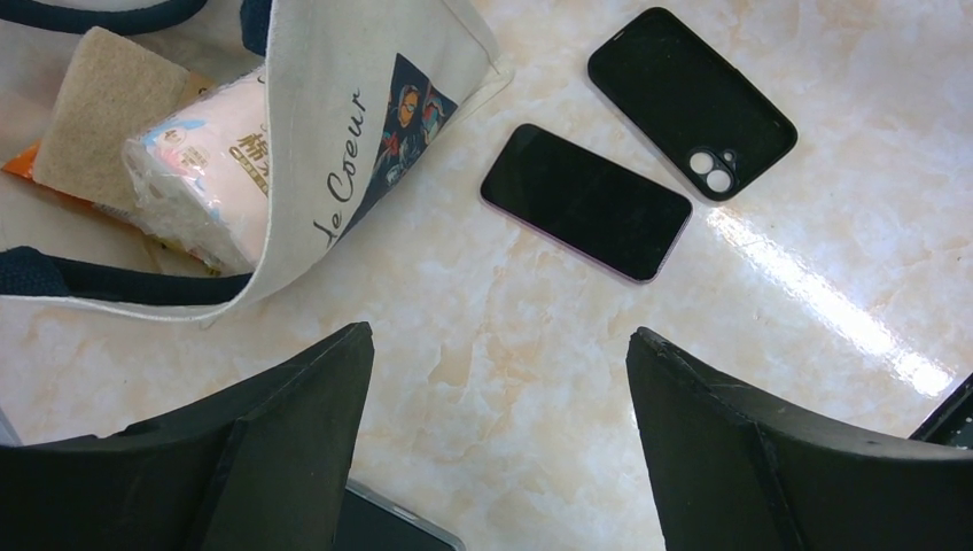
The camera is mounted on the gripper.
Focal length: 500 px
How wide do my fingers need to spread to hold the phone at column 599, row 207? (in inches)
It measures about 2.8 inches.
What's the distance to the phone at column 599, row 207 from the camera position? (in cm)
I'd estimate 36.4 centimeters.
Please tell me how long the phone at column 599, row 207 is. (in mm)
Roughly 145 millimeters at its longest.
